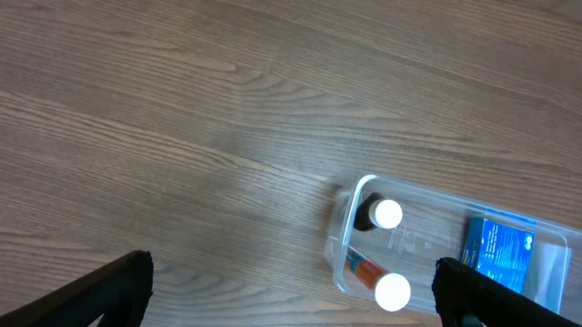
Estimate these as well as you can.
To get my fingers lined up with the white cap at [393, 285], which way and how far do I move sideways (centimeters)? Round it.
9 right

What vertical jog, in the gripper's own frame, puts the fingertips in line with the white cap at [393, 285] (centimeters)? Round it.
15 down

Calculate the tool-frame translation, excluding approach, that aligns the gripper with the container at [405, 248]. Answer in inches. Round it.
6 right, 9 down

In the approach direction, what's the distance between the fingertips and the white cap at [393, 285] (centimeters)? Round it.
12

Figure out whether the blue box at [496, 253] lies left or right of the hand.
right

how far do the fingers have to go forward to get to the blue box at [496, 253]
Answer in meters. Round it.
0.24

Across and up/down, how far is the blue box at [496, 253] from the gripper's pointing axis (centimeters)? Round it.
28 right, 21 down

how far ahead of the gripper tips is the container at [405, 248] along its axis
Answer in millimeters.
257

